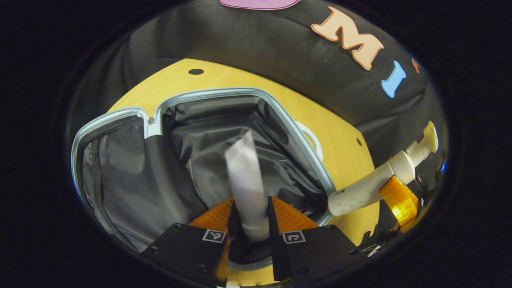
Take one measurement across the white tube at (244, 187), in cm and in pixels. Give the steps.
True span ≈ 2.9 cm
Endpoints: (231, 191), (262, 184)
Span in pixels = √((262 − 231)² + (191 − 184)²) = 32 px
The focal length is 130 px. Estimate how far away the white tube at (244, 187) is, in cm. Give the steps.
Distance = focal length × true span / span in pixels = 130 × 2.9 / 32 = 11.8 cm
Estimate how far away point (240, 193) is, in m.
0.11
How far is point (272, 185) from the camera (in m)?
0.21
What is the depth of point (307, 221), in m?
0.08
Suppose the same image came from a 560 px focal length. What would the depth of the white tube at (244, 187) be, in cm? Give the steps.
Distance = focal length × true span / span in pixels = 560 × 2.9 / 32 = 50.8 cm
